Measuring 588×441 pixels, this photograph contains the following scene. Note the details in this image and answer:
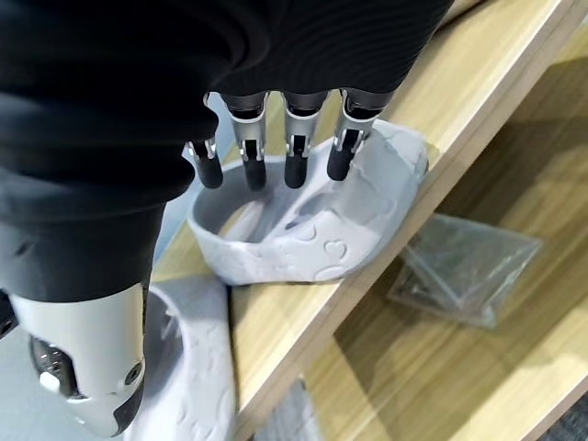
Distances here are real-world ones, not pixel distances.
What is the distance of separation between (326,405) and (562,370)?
251mm

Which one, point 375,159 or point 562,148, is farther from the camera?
point 562,148

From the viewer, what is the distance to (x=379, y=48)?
0.220 feet

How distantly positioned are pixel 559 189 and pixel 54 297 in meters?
0.386

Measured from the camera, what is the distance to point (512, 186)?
1.035ft

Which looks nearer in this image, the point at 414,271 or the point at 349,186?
the point at 349,186

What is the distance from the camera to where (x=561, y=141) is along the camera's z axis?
0.298 metres

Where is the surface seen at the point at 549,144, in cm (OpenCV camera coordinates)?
(28.6, -9.5, 30.6)

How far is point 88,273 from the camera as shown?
0.216 feet

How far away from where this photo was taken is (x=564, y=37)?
0.441 feet

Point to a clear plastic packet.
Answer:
(464,267)

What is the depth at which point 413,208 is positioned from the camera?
0.494ft

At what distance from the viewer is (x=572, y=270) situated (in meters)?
0.238

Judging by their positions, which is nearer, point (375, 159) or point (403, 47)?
point (403, 47)

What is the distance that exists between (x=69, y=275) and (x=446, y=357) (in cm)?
32.4

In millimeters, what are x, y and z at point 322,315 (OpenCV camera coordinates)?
(22, 42, 149)

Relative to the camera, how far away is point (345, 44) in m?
0.065

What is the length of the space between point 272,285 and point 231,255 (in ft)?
0.112
